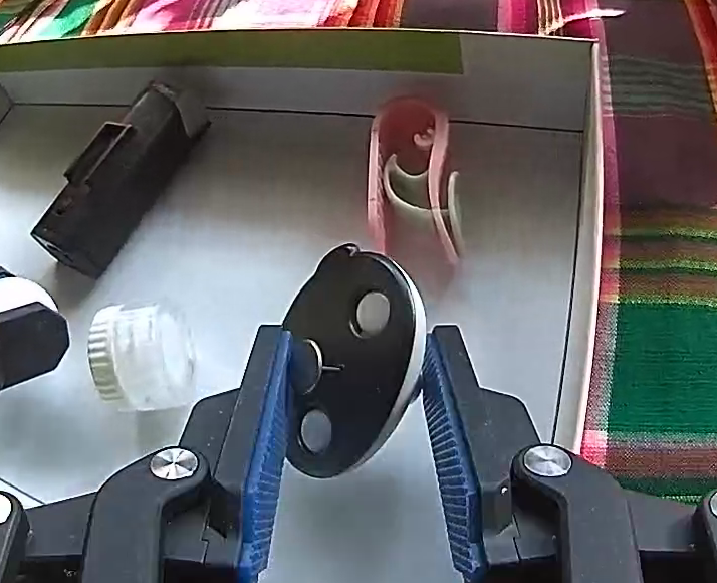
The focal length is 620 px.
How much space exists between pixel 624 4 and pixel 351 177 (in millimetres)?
128

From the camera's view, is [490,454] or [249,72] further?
[249,72]

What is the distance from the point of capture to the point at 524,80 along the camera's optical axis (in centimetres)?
15.9

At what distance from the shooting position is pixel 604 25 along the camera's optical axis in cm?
19.7

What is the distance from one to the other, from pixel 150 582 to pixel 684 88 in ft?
0.65

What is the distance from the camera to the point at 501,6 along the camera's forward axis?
20.8 centimetres

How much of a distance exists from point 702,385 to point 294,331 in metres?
0.10

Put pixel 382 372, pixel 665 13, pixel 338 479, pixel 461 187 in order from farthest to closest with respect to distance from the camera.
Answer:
pixel 665 13, pixel 461 187, pixel 338 479, pixel 382 372

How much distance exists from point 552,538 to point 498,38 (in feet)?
0.41

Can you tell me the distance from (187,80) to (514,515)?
0.17 meters

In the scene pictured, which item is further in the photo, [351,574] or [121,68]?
[121,68]

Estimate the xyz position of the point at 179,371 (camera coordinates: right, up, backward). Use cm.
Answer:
(-4.3, -2.0, -14.5)

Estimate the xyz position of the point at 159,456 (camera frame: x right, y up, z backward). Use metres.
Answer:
(-0.028, -0.025, -0.084)

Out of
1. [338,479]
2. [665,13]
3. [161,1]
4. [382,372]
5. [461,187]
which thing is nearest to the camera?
[382,372]

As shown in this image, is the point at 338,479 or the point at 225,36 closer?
the point at 338,479

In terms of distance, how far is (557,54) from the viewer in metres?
0.15

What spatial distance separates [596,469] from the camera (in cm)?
8.1

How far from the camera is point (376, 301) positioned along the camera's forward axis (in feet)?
0.39

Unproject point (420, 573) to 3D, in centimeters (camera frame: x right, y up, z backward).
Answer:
(1.3, -6.2, -12.4)

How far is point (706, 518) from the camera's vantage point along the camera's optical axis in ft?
0.23

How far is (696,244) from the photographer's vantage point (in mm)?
148

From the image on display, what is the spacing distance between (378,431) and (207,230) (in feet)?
0.31

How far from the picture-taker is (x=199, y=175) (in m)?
0.19
